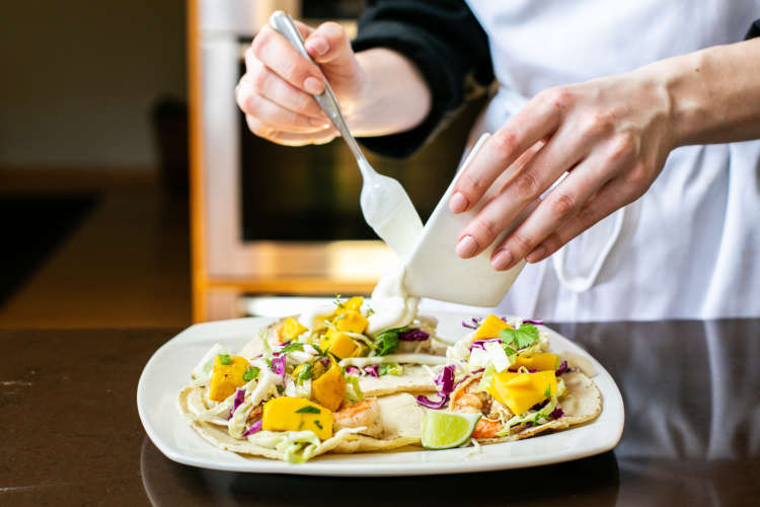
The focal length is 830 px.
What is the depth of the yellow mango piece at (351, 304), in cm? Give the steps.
Opposite edges: (339, 304), (363, 304)
Real size ≈ 2.7 cm
Size in pixels = 363 - 339 = 24 px
Distance = focal length · real size / size in pixels = 830 · 2.7 / 24 = 93.4 cm
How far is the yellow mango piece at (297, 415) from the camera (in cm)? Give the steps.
Opposite edges: (262, 410), (333, 423)
Real size ≈ 6.2 cm
Size in pixels = √((333 - 262)² + (423 - 410)²) = 72 px
Distance = focal length · real size / size in pixels = 830 · 6.2 / 72 = 71.5 cm
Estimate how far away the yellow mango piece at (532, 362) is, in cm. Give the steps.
Opposite edges: (512, 363), (559, 362)
Real size ≈ 4.8 cm
Size in pixels = √((559 - 512)² + (363 - 362)²) = 47 px
Distance = focal length · real size / size in pixels = 830 · 4.8 / 47 = 84.8 cm
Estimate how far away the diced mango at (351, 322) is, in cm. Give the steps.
Opposite edges: (333, 321), (368, 325)
Real size ≈ 3.8 cm
Size in pixels = √((368 - 333)² + (325 - 321)²) = 35 px
Distance = focal length · real size / size in pixels = 830 · 3.8 / 35 = 90.1 cm
